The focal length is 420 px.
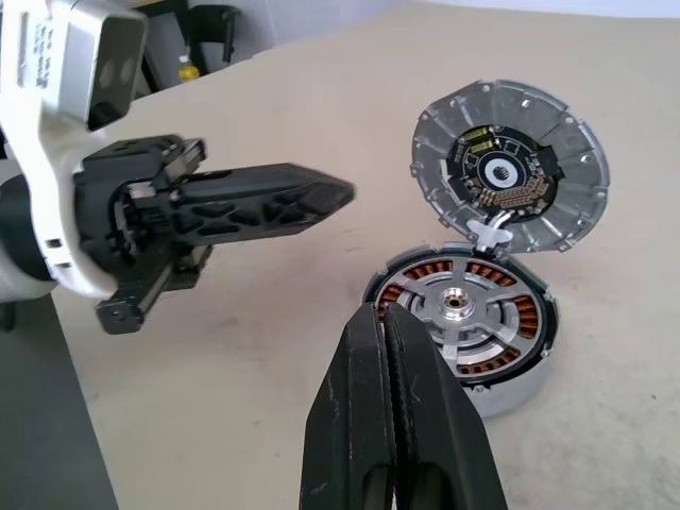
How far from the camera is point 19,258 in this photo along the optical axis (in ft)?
0.526

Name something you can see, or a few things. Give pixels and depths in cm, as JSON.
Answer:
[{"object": "grey ribbed disc", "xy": [511, 175], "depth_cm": 19.4}, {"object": "spoked rotor", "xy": [463, 311], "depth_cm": 19.9}]

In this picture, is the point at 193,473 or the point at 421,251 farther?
the point at 421,251

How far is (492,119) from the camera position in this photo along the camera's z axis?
0.180m

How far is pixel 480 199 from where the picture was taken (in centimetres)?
21.1

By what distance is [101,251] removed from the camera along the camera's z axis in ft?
0.511

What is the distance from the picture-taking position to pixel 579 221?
18.0cm

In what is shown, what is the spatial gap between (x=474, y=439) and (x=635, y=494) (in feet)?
0.467

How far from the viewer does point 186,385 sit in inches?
8.53

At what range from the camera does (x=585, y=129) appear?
15.8 centimetres

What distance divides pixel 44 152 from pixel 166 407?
0.132 m

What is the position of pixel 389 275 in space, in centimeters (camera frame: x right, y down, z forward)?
(2.8, 1.3, 22.2)

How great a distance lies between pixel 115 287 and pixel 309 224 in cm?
8.0

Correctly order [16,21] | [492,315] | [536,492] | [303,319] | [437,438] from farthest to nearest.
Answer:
1. [303,319]
2. [492,315]
3. [536,492]
4. [16,21]
5. [437,438]

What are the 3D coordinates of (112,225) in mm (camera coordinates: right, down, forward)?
(-83, -9, 153)

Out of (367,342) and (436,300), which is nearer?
(367,342)

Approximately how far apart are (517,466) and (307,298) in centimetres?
13.9

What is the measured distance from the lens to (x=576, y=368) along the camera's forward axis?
0.638ft
